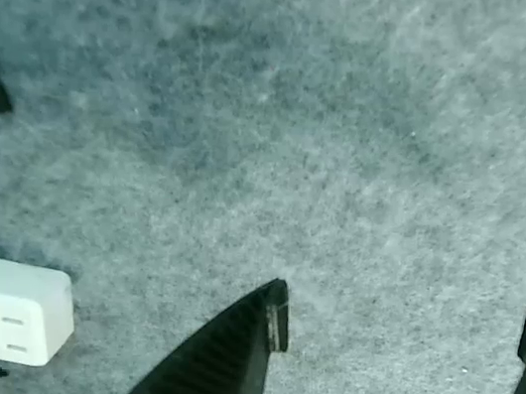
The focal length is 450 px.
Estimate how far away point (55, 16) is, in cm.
12.3
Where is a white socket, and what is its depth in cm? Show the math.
Position in the image: (33, 312)
Edges: (36, 266), (36, 366)
Size in pixels = 366 - 266 = 100 px
Real size ≈ 3.4 cm
Depth = focal length · real size / size in pixels = 450 · 3.4 / 100 = 15.3 cm
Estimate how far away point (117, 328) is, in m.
0.169
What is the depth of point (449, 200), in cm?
14.7
